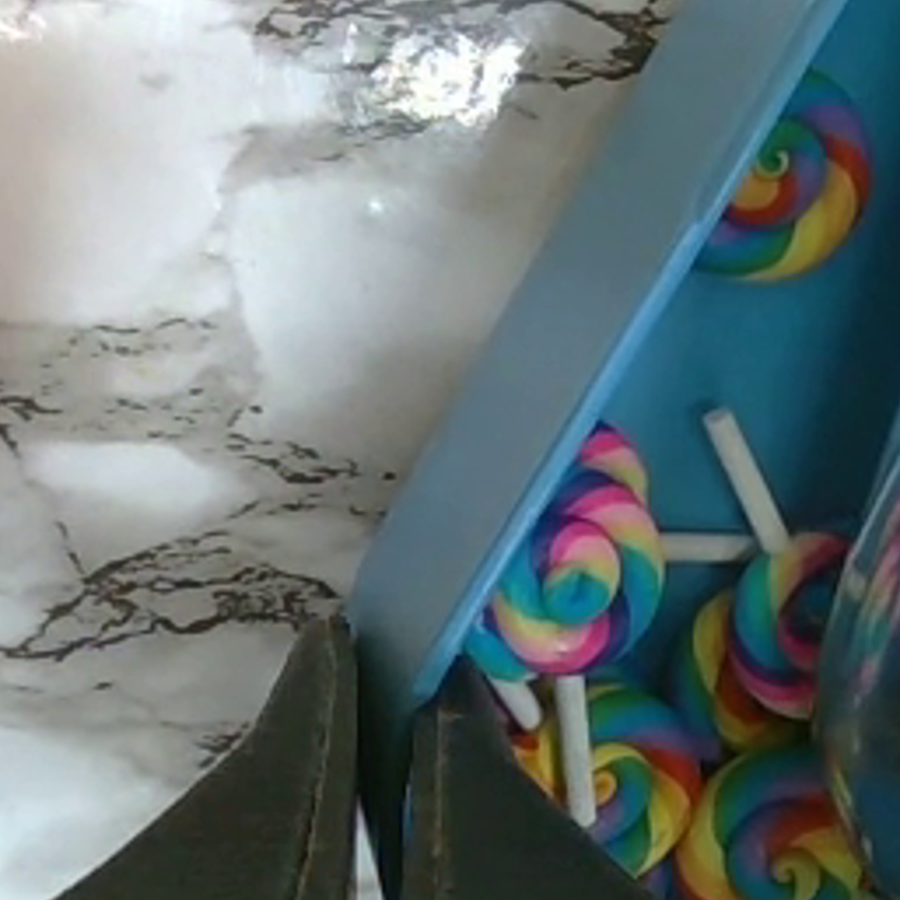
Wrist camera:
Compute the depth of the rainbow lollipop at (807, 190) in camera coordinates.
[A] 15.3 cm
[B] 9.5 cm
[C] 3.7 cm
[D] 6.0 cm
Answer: A
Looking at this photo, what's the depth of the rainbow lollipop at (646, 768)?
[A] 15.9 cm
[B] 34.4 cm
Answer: A
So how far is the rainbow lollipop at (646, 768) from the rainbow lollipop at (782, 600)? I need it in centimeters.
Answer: 2.5 cm
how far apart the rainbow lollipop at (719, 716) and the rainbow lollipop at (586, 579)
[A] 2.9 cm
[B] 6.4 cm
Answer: A
